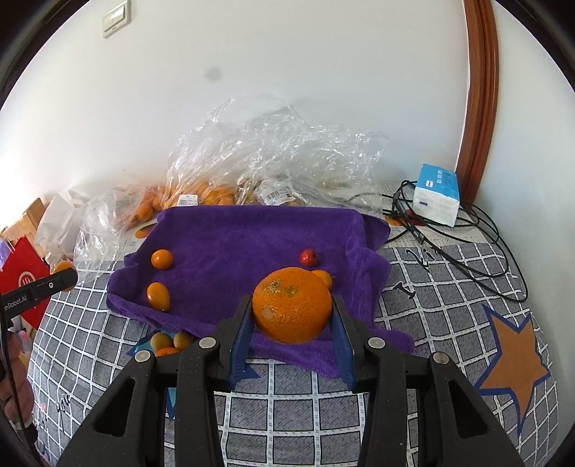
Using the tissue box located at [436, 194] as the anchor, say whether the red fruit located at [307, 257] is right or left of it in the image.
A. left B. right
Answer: A.
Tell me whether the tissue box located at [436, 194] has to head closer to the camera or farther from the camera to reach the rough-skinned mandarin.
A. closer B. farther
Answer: A.
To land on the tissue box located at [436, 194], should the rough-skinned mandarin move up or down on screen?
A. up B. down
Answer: A.
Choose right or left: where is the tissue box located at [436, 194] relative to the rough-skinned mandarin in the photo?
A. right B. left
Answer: A.
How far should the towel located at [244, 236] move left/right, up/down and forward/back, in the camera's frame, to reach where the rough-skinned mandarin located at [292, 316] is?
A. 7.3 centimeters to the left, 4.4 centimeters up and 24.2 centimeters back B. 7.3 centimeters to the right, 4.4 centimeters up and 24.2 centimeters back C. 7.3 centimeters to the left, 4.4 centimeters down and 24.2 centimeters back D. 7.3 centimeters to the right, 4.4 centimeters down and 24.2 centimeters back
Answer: D.
